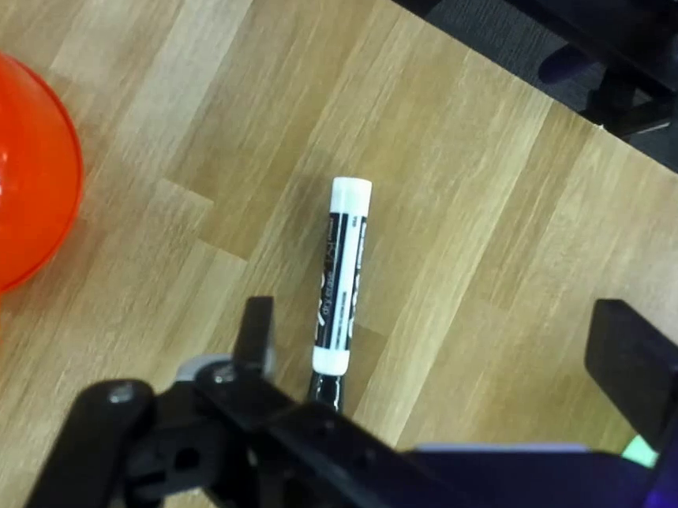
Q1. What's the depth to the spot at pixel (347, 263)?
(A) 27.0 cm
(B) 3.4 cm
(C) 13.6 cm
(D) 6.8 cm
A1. A

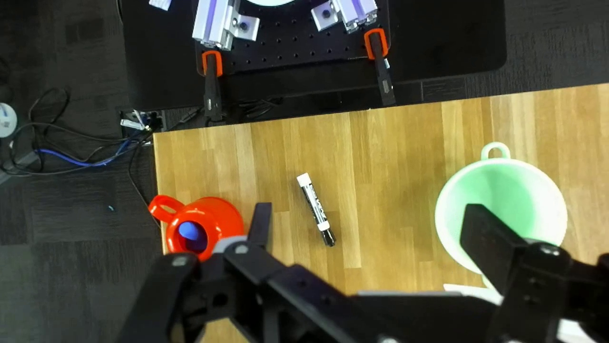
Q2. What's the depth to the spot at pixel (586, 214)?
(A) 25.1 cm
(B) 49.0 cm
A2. B

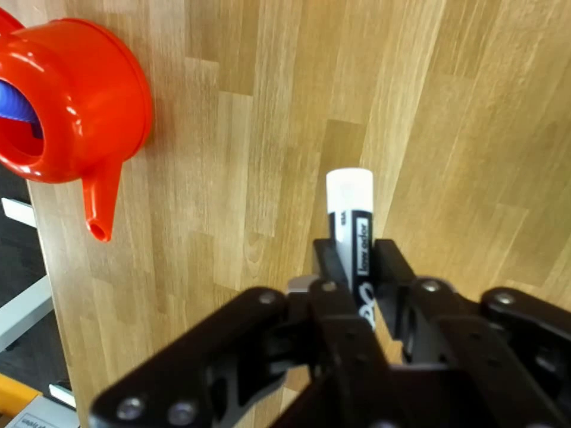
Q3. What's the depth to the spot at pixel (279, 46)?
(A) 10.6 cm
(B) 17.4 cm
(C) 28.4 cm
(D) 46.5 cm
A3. C

